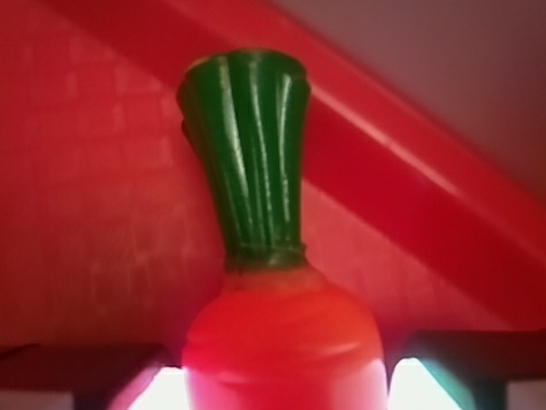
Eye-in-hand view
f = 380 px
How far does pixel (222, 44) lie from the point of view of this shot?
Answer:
About 81 mm.
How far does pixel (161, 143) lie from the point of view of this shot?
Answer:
About 79 mm.
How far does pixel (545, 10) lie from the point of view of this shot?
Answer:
About 103 mm.
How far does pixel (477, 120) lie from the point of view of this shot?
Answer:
About 91 mm.
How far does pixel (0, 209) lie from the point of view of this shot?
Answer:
About 71 mm.
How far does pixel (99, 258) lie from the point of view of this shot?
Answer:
About 73 mm.
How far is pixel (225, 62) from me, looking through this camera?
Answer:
About 66 mm.
